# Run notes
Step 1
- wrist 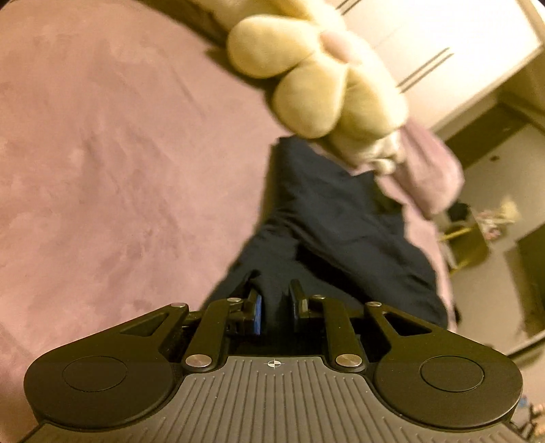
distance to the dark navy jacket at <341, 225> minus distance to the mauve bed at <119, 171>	126 mm
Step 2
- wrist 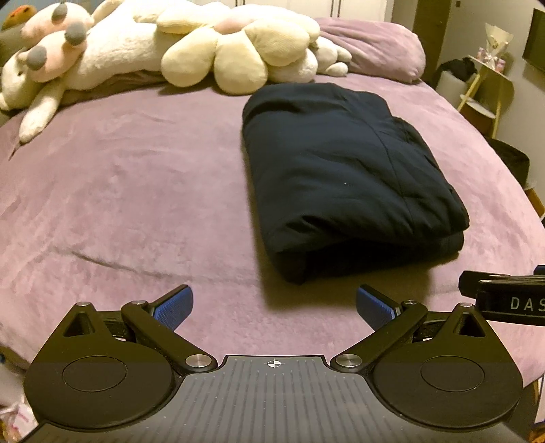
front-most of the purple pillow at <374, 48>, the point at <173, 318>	The point at <173, 318>
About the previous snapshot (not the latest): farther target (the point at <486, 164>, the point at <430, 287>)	The point at <486, 164>
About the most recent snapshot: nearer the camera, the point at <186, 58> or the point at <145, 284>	The point at <145, 284>
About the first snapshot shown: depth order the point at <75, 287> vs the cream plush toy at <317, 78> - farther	The cream plush toy at <317, 78>
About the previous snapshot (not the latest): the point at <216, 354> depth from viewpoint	63 mm
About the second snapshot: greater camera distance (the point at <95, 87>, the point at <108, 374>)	The point at <95, 87>
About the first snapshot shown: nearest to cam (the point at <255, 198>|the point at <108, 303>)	The point at <108, 303>
